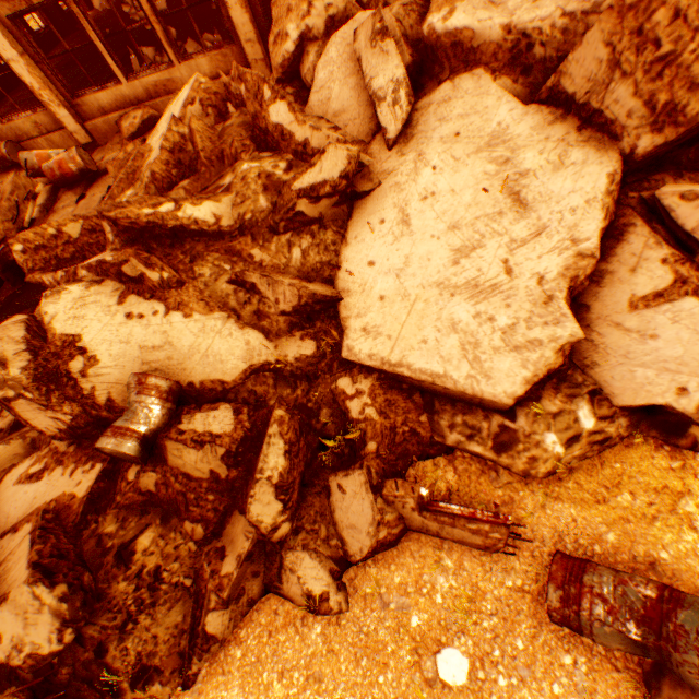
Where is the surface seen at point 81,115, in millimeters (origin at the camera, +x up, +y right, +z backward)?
(5802, -6641, -8656)

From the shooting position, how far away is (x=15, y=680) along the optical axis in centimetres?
322

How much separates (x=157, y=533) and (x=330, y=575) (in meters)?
1.86

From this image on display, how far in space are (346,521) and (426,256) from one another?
2.95m

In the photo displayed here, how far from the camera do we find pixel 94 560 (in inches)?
131

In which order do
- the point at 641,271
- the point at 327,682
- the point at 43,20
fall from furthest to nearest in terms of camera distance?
the point at 43,20
the point at 641,271
the point at 327,682

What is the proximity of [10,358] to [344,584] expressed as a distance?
14.0 feet

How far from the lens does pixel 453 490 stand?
3.67 meters

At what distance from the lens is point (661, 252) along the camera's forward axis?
3.23 metres

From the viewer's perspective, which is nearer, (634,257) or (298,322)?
(634,257)

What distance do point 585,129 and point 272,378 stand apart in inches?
173

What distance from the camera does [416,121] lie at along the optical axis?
4551 millimetres

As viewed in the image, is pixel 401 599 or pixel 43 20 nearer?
pixel 401 599

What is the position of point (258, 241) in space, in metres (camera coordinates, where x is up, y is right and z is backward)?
(1.39, -1.18, -4.52)

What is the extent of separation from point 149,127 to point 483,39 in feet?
25.9

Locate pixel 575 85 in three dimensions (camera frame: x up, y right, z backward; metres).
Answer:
(2.65, 2.27, -3.52)

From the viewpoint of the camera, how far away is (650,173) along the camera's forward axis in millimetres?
3580

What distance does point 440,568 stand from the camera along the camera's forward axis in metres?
3.36

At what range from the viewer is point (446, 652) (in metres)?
3.00

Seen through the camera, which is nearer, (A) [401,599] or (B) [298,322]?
(A) [401,599]

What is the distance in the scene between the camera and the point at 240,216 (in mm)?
4551

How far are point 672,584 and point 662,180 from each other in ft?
12.1

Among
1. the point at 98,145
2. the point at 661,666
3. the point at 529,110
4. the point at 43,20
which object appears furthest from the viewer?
the point at 43,20
